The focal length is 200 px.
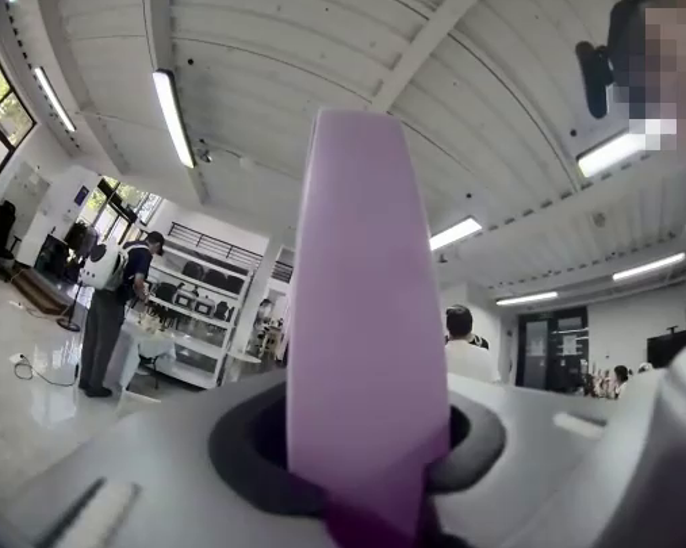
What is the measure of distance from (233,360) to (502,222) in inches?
163.70

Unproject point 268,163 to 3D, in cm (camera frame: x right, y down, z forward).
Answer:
(-89.4, -131.3, 216.7)

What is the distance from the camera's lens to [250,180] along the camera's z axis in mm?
2538

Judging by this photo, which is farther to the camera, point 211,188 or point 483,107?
point 211,188

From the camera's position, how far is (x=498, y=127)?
1131mm

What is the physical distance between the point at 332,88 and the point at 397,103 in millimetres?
517

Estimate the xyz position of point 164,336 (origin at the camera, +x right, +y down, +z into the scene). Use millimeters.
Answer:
(-2073, 740, 1907)

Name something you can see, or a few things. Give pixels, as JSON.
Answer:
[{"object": "folder", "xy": [366, 313]}]

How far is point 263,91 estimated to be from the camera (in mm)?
1317

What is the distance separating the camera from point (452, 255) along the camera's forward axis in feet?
9.880

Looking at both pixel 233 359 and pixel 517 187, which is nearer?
pixel 517 187

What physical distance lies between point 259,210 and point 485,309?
5.000 m

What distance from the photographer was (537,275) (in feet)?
9.605

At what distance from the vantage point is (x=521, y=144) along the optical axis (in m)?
1.160

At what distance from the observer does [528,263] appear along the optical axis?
2681 millimetres

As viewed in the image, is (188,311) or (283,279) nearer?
(188,311)

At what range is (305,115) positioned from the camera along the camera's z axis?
1.516 meters

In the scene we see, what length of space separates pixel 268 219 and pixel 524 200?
3771 millimetres
